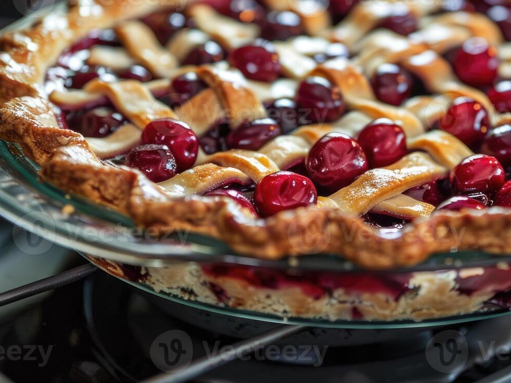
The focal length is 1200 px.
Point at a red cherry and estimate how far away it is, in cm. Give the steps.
Location: (335, 161)
Edges: (308, 172), (363, 151)
Apparent span = sqrt((363 - 308)^2 + (172 - 151)^2) = 59 px
True span: about 1.9 cm
Distance = focal length * true span / apparent span = 1200 * 1.9 / 59 = 38.6 cm
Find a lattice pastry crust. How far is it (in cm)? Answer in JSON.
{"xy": [362, 106], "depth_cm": 42.0}
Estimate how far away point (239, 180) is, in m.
0.372
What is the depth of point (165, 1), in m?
0.498
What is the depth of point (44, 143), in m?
0.361
